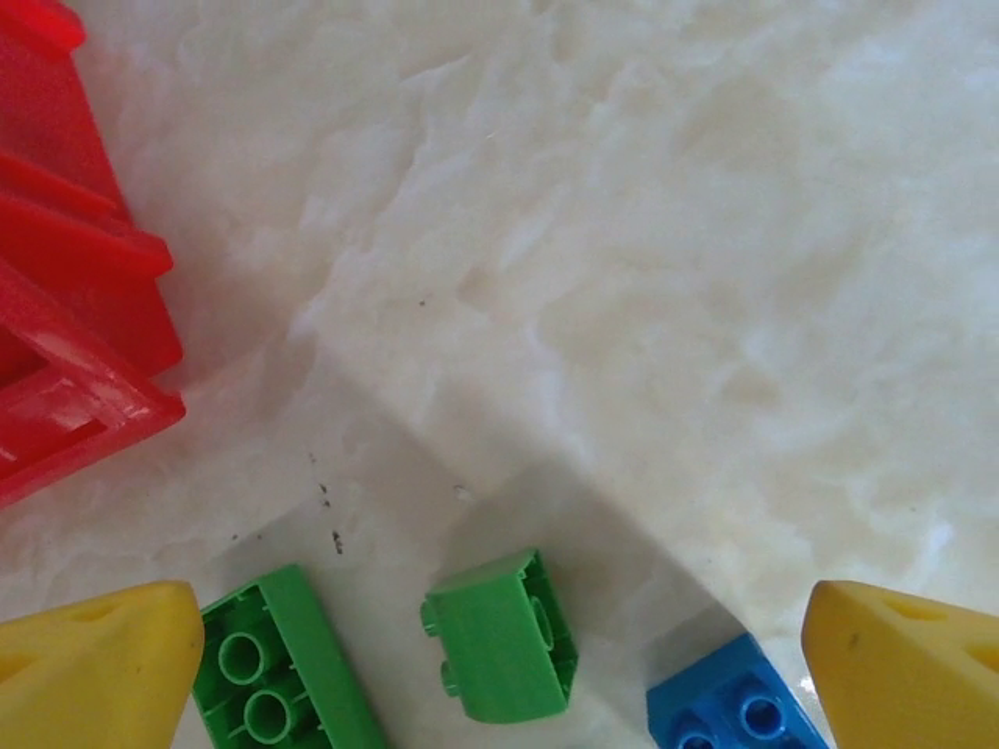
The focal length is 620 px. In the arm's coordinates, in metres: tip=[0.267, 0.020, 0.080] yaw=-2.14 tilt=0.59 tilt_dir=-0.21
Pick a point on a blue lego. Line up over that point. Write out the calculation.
Blue lego: at (729, 701)
Going straight down, the gripper lands at: (564, 539)
Gap right in the image ≈ 0.039 m
Gap up in the image ≈ -0.031 m
Image right, in the arm's axes = (cos(yaw), sin(yaw)) = (cos(-2.14), sin(-2.14)) = (-0.539, -0.842)
Image up, in the arm's axes = (-sin(yaw), cos(yaw)) = (0.842, -0.539)
Move = gap right × image right + gap up × image up = 0.039 × (-0.539, -0.842) + (-0.031) × (0.842, -0.539) = (-0.047, -0.016) m
New position = tip + move = (0.267, 0.020) + (-0.047, -0.016) = (0.220, 0.004) m
Length of the move = √((-0.047)² + (-0.016)²) = 0.050 m
Lined up before the move (within 0.02 m)? 0.050 ≥ 0.02, so no
